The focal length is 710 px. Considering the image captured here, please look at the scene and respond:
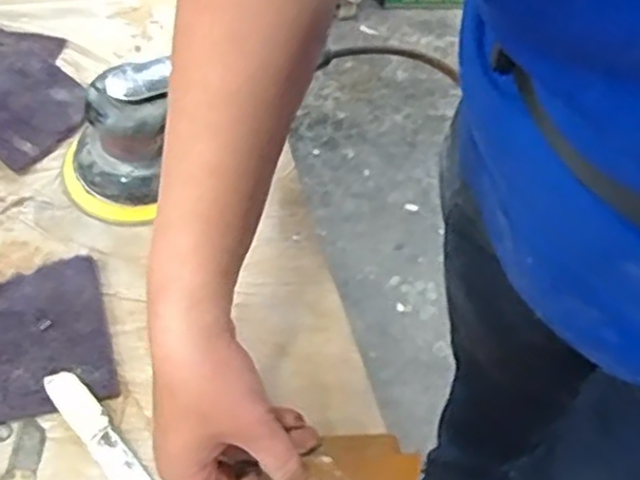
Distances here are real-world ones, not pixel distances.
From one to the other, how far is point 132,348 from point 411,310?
942 millimetres

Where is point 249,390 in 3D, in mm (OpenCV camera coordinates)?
(-38, 75, 369)

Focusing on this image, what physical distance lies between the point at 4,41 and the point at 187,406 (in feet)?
1.447

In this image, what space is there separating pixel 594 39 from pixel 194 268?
0.662ft

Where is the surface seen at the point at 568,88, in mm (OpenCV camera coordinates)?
(85, -55, 272)

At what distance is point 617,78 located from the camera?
239 mm

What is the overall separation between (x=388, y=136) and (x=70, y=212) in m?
1.132

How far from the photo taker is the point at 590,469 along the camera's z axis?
57.7 centimetres

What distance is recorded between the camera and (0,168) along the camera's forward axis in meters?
0.545

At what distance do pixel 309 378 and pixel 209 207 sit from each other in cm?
16.4

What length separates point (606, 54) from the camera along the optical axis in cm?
23.3

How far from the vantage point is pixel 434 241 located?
1463 millimetres

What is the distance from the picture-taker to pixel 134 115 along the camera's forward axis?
0.477 metres

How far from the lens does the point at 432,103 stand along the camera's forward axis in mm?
1633

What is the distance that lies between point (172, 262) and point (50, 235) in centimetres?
19.7

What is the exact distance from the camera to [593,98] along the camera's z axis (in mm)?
264

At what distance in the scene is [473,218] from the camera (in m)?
0.556

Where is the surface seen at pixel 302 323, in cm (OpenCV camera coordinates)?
(-1.6, 5.5, 49.4)
